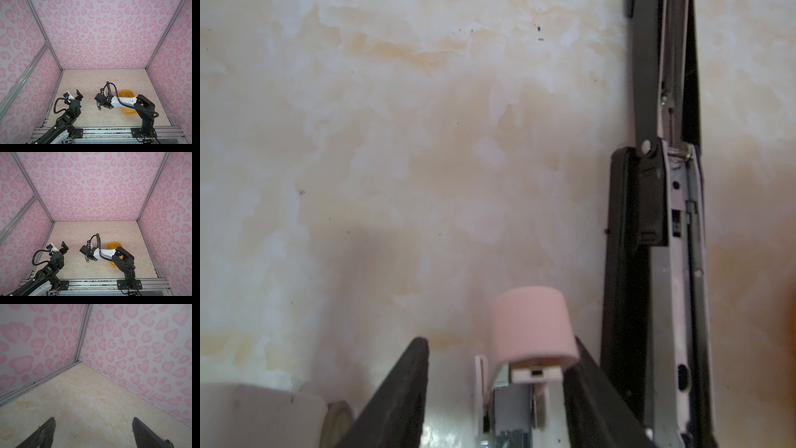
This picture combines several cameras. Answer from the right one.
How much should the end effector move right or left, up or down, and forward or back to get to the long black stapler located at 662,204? 0.073 m to the right, 0.025 m up and 0.045 m forward, gripper frame.
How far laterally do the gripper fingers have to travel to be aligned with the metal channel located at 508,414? Something like 0.007 m to the right.
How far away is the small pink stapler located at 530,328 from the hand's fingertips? Around 0.032 m to the small pink stapler located at 530,328.
